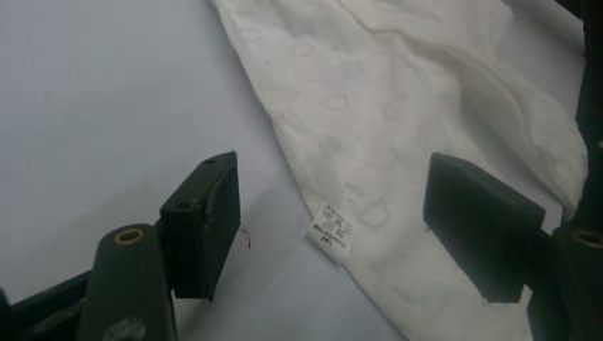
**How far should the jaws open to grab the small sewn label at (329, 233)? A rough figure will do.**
The physical width of the small sewn label at (329, 233) comes out to 2 cm.

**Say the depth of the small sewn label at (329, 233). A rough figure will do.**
The range from the camera to the small sewn label at (329, 233) is 13 cm.

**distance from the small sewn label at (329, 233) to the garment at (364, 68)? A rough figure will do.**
The 3D distance between the small sewn label at (329, 233) and the garment at (364, 68) comes to 12 cm.

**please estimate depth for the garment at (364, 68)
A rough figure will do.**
The depth of the garment at (364, 68) is 20 cm.

